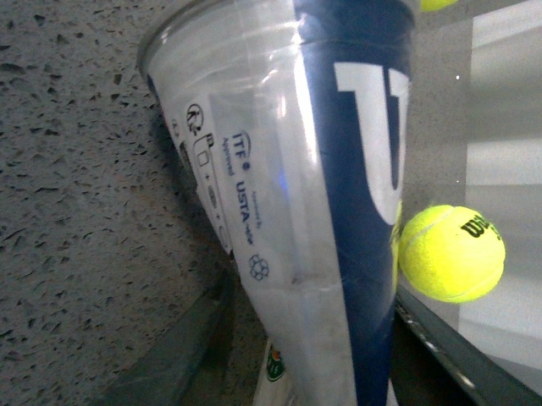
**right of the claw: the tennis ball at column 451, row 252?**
Yes.

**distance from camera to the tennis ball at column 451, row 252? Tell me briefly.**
Looks like 0.205 m.

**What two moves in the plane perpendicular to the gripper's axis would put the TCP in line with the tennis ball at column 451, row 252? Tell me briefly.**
Go 0.102 m right and 0.057 m down.

